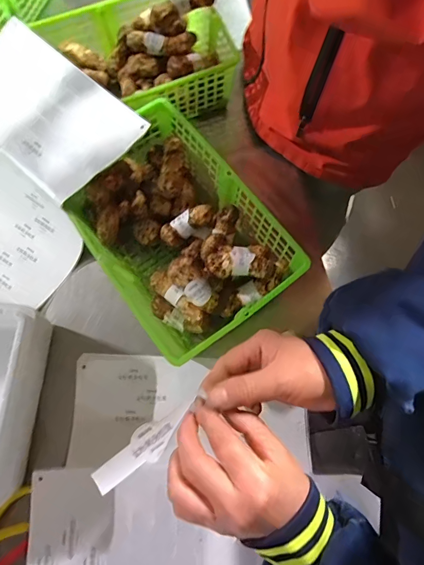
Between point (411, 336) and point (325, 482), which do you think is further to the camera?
point (325, 482)

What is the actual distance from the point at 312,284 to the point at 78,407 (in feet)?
1.325

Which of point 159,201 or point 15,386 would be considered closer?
point 15,386

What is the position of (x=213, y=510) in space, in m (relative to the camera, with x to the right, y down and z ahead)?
(0.001, 0.158, 0.252)

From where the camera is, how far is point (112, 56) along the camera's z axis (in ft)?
2.097

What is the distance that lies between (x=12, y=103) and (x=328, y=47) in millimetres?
443

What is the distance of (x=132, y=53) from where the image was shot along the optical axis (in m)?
0.621

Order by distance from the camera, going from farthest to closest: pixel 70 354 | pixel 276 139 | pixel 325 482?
pixel 276 139, pixel 70 354, pixel 325 482

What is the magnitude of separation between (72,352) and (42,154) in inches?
11.11

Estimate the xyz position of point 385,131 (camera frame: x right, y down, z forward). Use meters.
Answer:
(0.241, -0.208, 0.504)

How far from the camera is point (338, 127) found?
0.516 meters

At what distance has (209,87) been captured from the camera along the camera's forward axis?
23.29 inches

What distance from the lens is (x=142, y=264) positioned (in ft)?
1.856

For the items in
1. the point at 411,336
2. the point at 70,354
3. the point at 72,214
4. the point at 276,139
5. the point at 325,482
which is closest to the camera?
the point at 411,336

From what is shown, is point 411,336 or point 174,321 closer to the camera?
point 411,336

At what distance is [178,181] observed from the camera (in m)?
0.535

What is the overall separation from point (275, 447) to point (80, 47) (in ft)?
2.267

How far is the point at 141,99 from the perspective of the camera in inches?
21.55

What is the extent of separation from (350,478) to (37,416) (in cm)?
41.1

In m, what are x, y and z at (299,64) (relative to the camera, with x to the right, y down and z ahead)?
(0.115, -0.285, 0.475)

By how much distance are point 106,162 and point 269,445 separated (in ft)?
1.317

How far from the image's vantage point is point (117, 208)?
0.541 meters

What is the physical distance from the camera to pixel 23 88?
0.537 m
